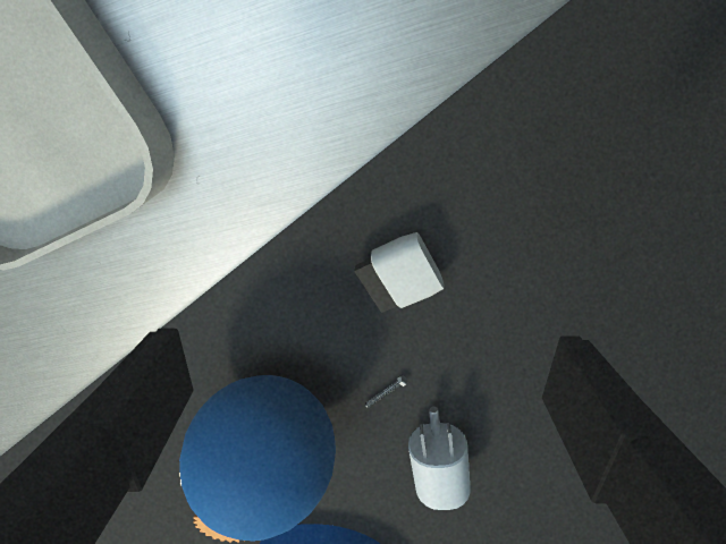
[request] Find the distance between the ball near (258, 458) and the plug near (399, 273). Use m. Roughly is fine.
[reply] 0.09 meters.
[request] Is the plug near (399, 273) more than 0.078 meters from where the picture was taken? True or false?
[reply] True.
[request] In this photo, does the bolt near (387, 390) lie less than 0.1 meters from the point the shot was taken from? True or false?
[reply] False.
[request] How far is the spot at (255, 355) located from the bolt near (387, 390) (m)? Roughly is fine.
[reply] 0.07 meters.
